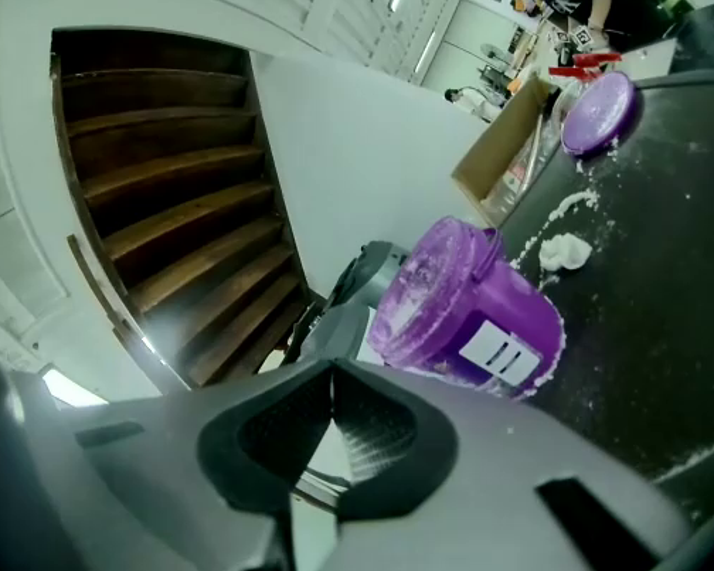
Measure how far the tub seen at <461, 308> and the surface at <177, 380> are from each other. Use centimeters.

172.1

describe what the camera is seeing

A gripper's wrist view shows a purple bucket smeared with white stuff on a messy black table, with a cardboard box, a purple lid and a wooden staircase beyond.

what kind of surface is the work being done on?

A black tabletop

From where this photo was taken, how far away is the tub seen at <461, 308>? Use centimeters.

15.2

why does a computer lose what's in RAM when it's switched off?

RAM is volatile, so it needs power to hold its data.

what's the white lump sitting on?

It's on the black tabletop, next to the purple bucket.

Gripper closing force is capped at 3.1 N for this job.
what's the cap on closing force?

3.1 N

